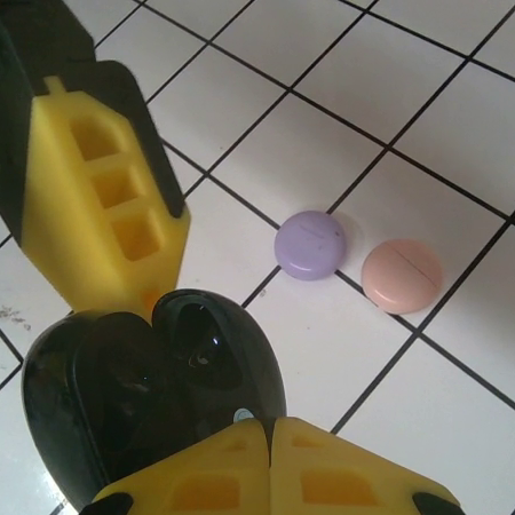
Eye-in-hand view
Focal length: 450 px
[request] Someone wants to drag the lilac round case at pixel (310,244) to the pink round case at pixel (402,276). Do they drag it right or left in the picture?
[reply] Right
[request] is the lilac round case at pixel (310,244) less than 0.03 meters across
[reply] No
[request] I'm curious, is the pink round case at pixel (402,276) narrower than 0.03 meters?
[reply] No
